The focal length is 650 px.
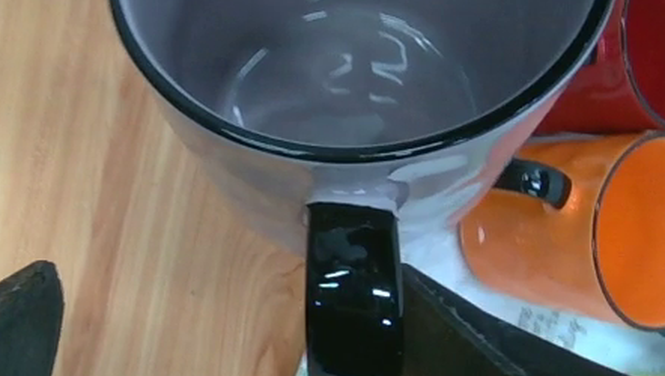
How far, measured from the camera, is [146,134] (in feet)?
0.902

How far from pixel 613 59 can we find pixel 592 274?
9.0cm

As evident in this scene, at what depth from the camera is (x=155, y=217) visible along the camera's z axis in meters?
0.279

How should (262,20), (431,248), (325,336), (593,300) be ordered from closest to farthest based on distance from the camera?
1. (325,336)
2. (262,20)
3. (593,300)
4. (431,248)

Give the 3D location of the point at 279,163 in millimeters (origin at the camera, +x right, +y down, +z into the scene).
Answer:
(-9, -4, 106)

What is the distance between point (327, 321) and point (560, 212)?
21.7cm

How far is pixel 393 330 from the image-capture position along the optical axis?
10.5 centimetres

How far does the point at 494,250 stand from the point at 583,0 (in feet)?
0.758

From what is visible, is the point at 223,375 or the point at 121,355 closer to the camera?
the point at 121,355

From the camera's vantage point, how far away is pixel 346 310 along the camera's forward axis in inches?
4.03

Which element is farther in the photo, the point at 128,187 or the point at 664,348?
the point at 664,348

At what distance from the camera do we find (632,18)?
1.168 feet

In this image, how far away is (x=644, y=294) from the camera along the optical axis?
33.5 centimetres

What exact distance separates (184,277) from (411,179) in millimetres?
199

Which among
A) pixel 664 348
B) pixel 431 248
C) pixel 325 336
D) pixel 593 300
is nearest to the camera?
pixel 325 336

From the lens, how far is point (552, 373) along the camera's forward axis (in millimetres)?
88

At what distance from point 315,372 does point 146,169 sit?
0.627 feet

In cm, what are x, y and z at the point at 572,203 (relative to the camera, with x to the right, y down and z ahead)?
(9.9, 0.7, 29.3)

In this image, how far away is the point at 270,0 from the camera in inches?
6.48

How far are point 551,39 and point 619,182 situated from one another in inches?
9.71

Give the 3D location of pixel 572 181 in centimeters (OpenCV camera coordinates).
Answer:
(10.1, -0.3, 29.7)

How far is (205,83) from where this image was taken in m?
0.156

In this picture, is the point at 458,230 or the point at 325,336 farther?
the point at 458,230
